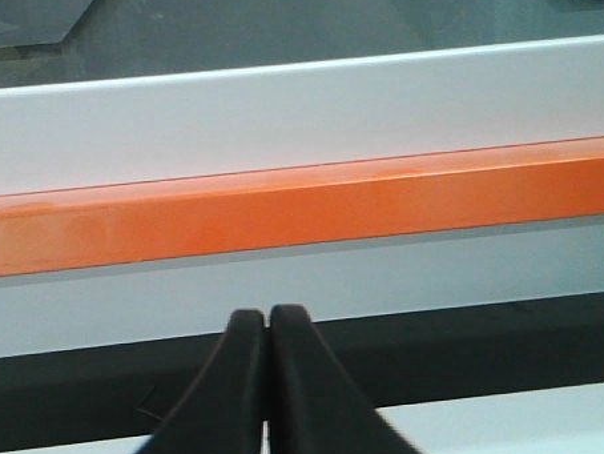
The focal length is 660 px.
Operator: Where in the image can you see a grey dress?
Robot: This image doesn't seem to have a grey dress in it.
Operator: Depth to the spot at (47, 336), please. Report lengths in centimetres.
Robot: 25.6 centimetres.
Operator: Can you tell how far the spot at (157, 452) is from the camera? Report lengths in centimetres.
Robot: 7.4 centimetres.
